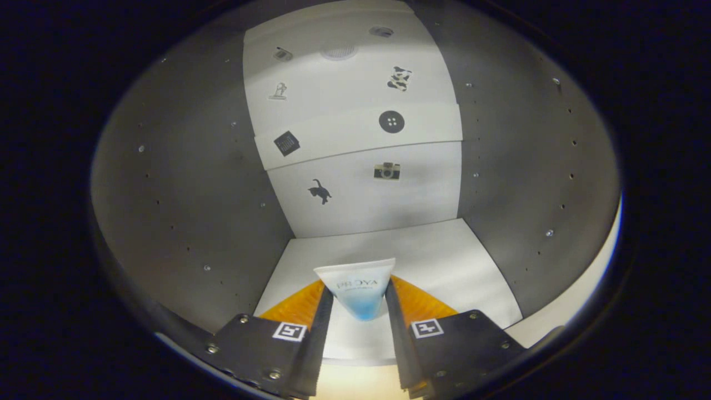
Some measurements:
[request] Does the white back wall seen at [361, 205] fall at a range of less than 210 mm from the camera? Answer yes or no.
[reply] No.
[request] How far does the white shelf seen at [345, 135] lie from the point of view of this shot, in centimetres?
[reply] The depth is 25.7 cm.
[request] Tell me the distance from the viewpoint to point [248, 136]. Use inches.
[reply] Roughly 9.0 in from the viewpoint.
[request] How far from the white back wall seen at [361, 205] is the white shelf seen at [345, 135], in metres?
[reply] Around 0.138 m, point to point.
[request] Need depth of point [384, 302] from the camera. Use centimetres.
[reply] It's 18.4 cm away.
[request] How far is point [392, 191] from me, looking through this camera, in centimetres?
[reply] The camera is 30.5 cm from point [392, 191].
